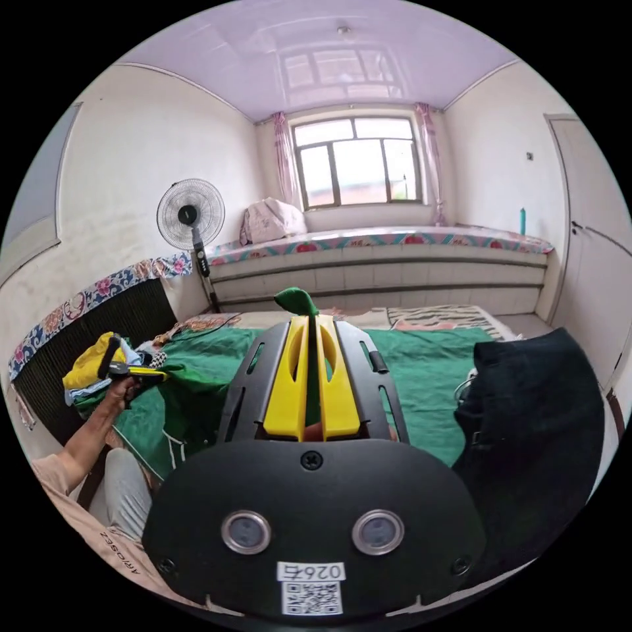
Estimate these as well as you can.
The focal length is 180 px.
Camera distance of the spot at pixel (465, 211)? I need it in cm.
299.6 cm
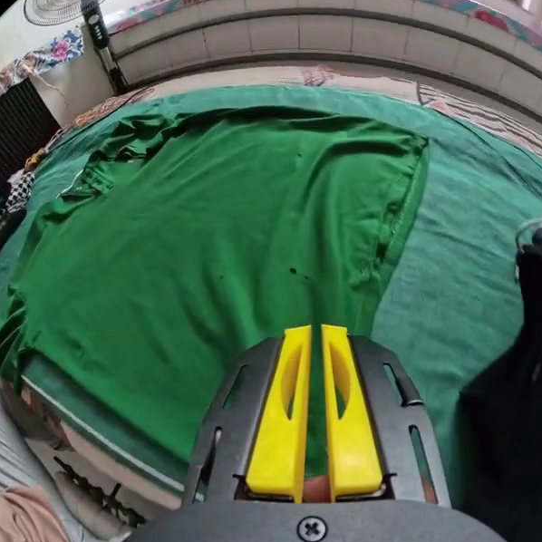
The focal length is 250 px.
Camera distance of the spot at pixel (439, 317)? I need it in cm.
30.8 cm
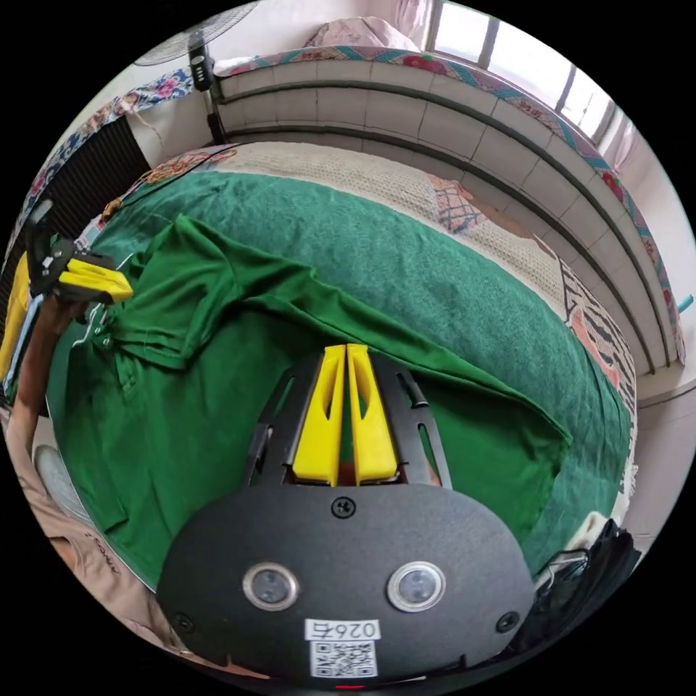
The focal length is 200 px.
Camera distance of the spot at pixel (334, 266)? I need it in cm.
29.1 cm
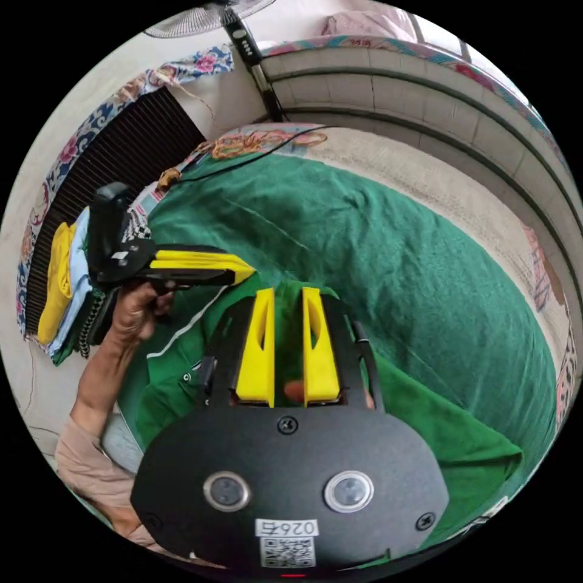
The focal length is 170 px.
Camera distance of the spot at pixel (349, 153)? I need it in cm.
35.2 cm
